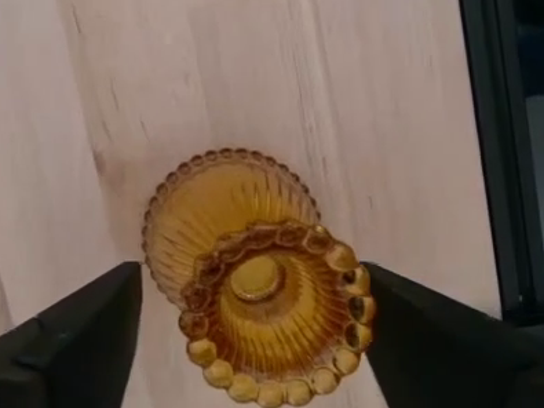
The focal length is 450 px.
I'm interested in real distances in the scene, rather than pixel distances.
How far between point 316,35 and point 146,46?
0.065m

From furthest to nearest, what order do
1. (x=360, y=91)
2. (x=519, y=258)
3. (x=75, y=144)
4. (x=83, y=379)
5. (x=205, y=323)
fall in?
(x=519, y=258), (x=360, y=91), (x=75, y=144), (x=205, y=323), (x=83, y=379)

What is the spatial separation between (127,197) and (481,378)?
0.135m

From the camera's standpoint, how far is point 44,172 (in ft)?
0.527

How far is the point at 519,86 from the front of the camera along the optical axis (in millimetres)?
196

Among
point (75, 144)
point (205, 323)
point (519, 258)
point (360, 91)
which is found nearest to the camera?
point (205, 323)

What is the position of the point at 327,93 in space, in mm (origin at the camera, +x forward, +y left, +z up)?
(180, -21, 43)

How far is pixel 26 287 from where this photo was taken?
16.3 cm

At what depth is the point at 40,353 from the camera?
59 mm

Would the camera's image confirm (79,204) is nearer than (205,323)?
No

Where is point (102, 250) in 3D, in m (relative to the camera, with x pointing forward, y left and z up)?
(0.167, 0.067, -0.018)

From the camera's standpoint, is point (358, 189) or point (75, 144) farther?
point (358, 189)

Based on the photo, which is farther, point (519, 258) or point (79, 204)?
point (519, 258)

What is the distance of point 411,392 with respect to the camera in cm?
8.5

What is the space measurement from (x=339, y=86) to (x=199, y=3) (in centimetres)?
6.3

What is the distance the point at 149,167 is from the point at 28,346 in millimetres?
114

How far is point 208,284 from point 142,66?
0.108 metres

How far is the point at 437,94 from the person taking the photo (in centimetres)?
18.9

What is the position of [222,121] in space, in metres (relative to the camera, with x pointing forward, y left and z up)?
(0.172, 0.020, 0.032)

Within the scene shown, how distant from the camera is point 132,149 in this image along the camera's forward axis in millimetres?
167

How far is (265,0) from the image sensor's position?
0.172m

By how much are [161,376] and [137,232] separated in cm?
6.1

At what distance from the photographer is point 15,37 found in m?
0.154
